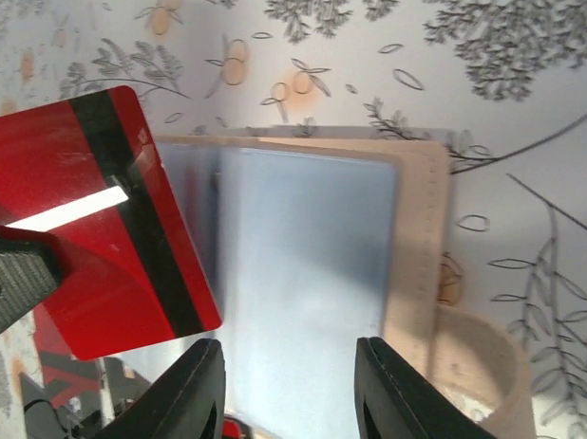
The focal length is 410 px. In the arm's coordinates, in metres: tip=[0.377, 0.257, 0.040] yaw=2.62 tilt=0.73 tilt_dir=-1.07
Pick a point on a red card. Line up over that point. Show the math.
Red card: pixel (59, 163)
Where the gripper would land: (348, 329)
Gap right in the picture ≈ -0.064 m
Gap up in the picture ≈ 0.047 m
Picture right, in the arm's axes = (cos(yaw), sin(yaw)) = (cos(2.62), sin(2.62)) = (-0.867, 0.498)
Picture up, in the arm's axes = (-sin(yaw), cos(yaw)) = (-0.498, -0.867)
Move = gap right × picture right + gap up × picture up = -0.064 × (-0.867, 0.498) + 0.047 × (-0.498, -0.867) = (0.032, -0.073) m
New position = tip + move = (0.377, 0.257) + (0.032, -0.073) = (0.409, 0.184) m
Length of the move = √(0.032² + (-0.073)²) = 0.080 m
Already lined up (within 0.02 m)? 0.080 ≥ 0.02, so no
